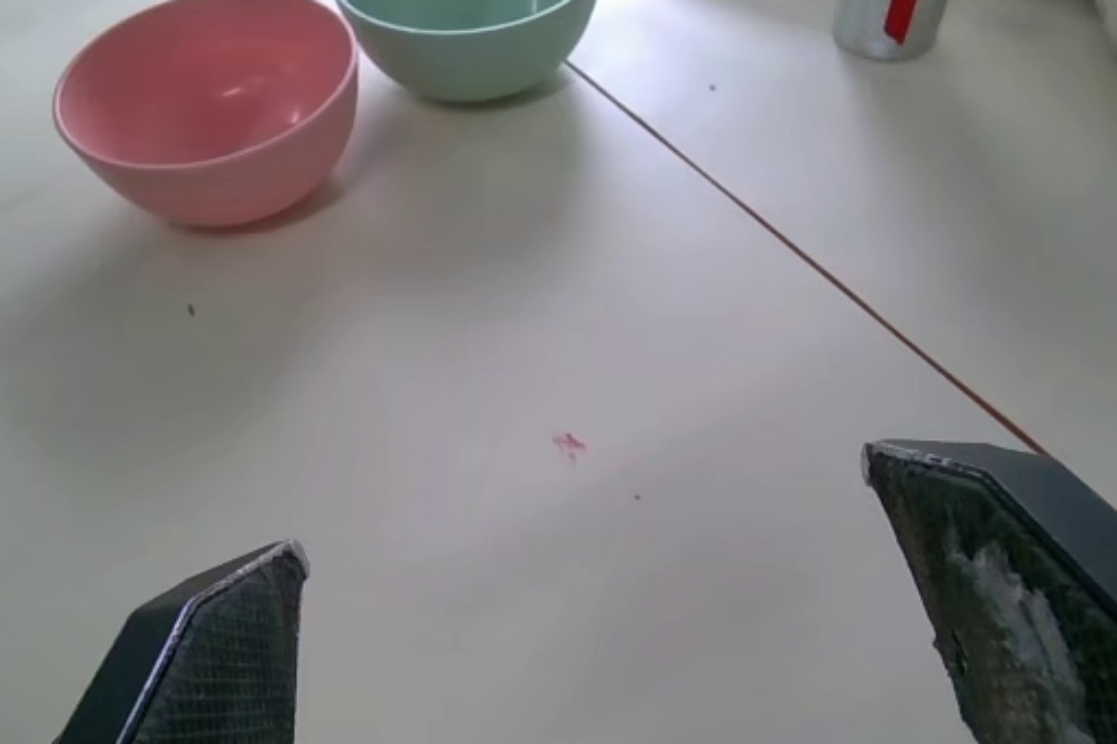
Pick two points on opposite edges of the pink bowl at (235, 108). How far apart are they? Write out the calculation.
Actual span ≈ 12.6 cm
Edge pixels: (53, 108), (356, 108)
Span in pixels = 356 − 53 = 303 px
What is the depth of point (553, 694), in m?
0.249
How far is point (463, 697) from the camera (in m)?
0.250
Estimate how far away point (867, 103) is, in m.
0.402
